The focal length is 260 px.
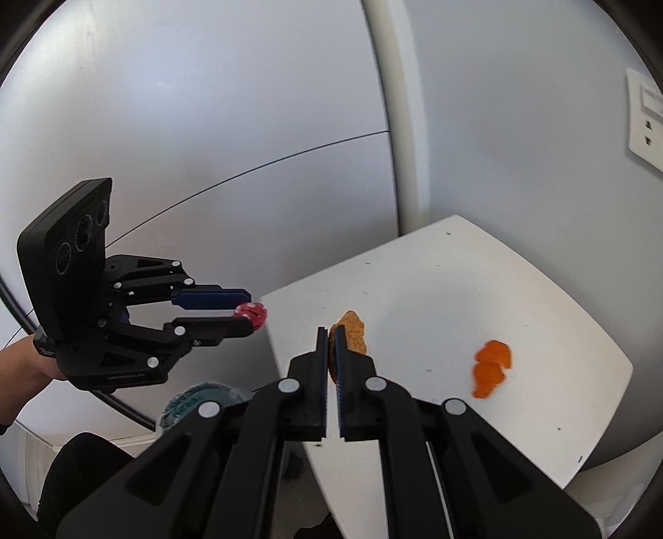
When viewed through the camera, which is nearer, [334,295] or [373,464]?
[373,464]

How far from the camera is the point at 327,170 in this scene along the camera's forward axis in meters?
0.38

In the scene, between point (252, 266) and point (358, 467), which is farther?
point (252, 266)

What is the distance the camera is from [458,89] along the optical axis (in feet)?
0.72

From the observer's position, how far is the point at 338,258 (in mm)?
493

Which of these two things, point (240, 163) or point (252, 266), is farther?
point (252, 266)

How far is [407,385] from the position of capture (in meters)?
0.20

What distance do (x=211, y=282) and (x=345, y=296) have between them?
279 millimetres

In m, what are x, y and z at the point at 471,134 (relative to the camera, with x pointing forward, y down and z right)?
(0.251, -0.195, 0.190)

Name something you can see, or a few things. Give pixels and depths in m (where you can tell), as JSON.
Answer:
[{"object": "table", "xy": [435, 290], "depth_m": 0.273}, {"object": "round teal-rimmed container", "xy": [194, 404]}]

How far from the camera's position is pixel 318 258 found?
48.2cm

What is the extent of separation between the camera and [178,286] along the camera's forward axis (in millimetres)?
182

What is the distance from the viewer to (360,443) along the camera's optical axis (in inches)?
7.06

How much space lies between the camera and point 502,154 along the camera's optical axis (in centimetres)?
21.8

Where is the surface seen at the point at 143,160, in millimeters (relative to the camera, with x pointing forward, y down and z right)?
(277, -187, -277)

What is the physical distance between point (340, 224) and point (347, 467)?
380 mm

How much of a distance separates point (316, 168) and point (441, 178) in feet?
0.69

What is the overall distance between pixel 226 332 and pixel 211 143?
0.29 m
